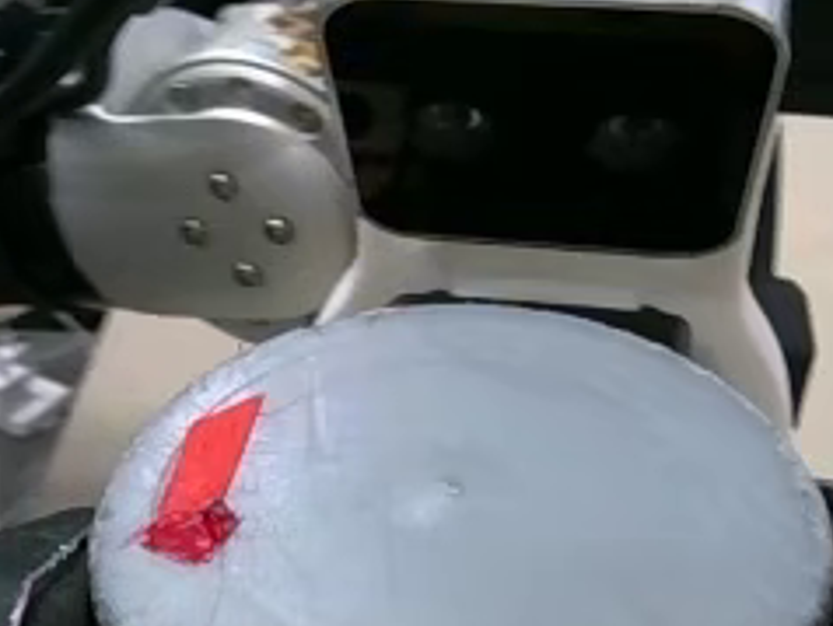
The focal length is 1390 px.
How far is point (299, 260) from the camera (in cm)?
26.2
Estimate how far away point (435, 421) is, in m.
0.10
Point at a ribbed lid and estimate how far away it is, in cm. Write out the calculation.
Pixel: (488, 620)
Opposite edges: (96, 599), (827, 599)
Apparent size = 827 − 96 = 731 px
True size ≈ 4.4 cm
Depth = focal length × true size / apparent size = 1390 × 4.4 / 731 = 8.4 cm
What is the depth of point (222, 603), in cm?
8.3
